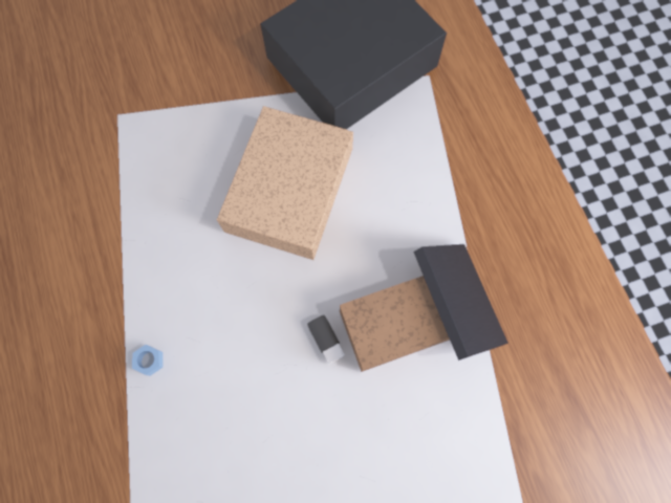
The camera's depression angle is 73 degrees.
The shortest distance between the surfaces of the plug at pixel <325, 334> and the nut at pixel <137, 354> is 0.145m.
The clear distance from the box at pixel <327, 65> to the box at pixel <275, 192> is 0.008m.
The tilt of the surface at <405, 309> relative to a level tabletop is 0 degrees.
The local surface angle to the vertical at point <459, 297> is 48 degrees.
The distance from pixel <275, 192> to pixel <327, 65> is 0.144m.
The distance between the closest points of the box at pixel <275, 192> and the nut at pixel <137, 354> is 0.136m.
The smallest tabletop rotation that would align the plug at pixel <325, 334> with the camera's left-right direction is 62 degrees.
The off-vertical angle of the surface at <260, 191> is 90 degrees.
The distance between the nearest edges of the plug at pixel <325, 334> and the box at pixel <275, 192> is 0.060m.
